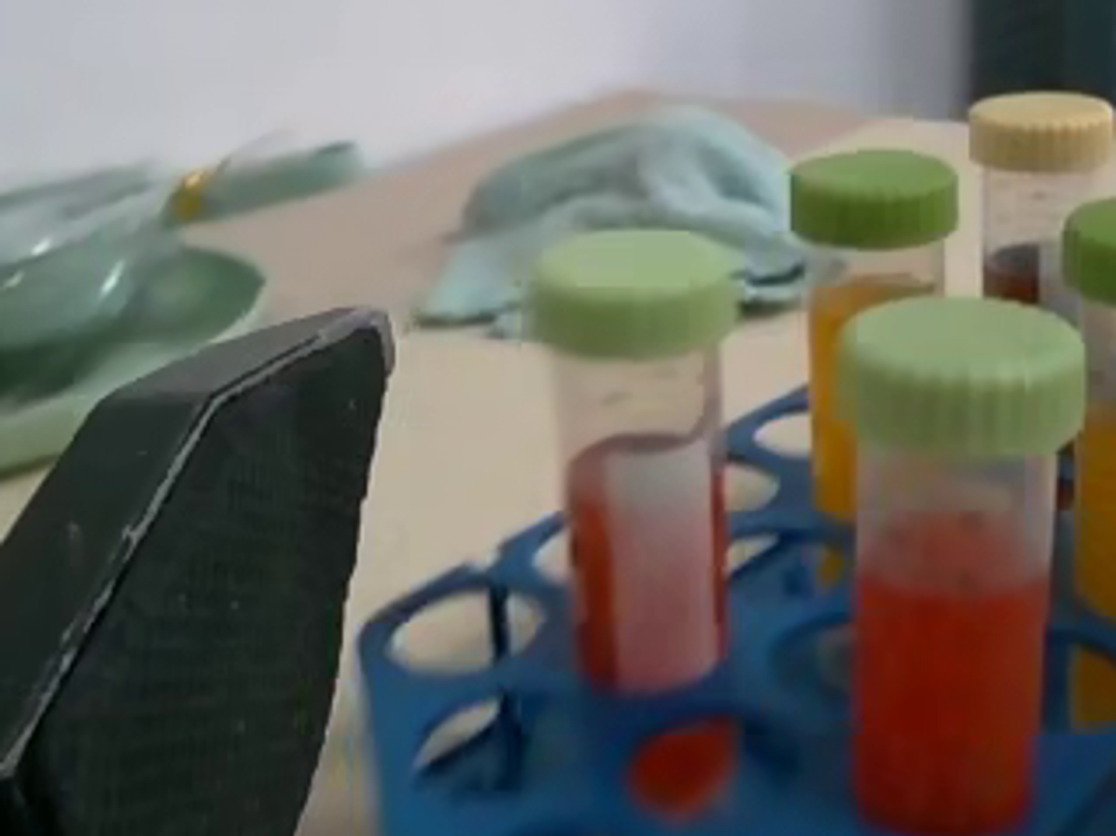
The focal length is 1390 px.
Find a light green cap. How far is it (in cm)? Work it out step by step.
Position in the image: (942, 372)
Edge pixels: (841, 377), (1082, 377)
Apparent size = 1082 - 841 = 241 px
Physical size ≈ 3.3 cm
Depth = focal length × physical size / apparent size = 1390 × 3.3 / 241 = 19.0 cm
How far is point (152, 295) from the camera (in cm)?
49.9
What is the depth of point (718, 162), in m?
0.612
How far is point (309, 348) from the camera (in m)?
0.087
